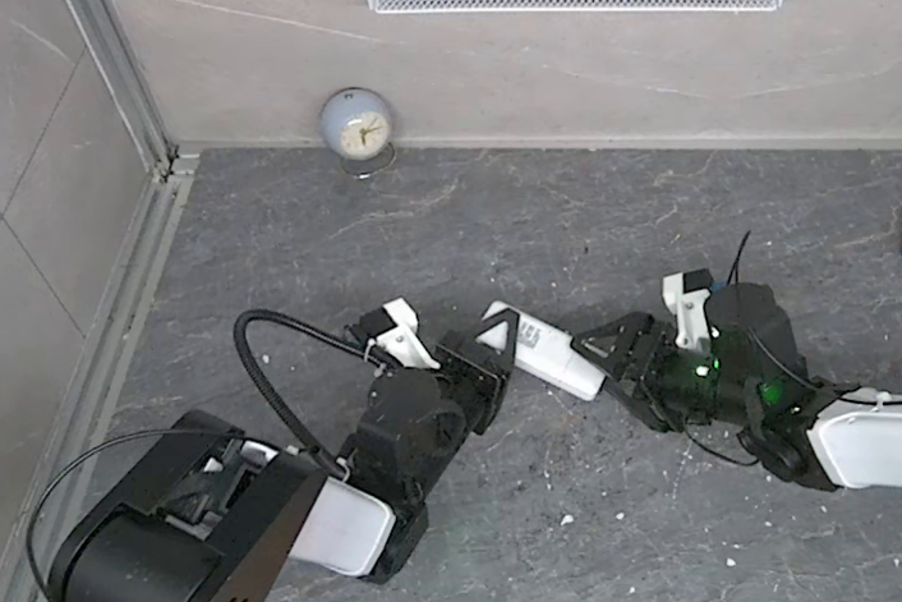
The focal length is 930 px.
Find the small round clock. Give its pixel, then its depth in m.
(354, 120), 1.157 m
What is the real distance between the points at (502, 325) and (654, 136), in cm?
46.0
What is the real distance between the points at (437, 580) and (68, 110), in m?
0.653
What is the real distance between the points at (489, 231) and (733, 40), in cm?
37.8
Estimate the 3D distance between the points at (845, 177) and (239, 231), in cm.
76.9
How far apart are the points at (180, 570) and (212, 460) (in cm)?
8.8
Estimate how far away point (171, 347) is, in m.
1.039
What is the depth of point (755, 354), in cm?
73.7
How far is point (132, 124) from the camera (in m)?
1.209
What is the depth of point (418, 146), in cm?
123.8
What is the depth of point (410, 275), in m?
1.095
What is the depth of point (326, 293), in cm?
108.6
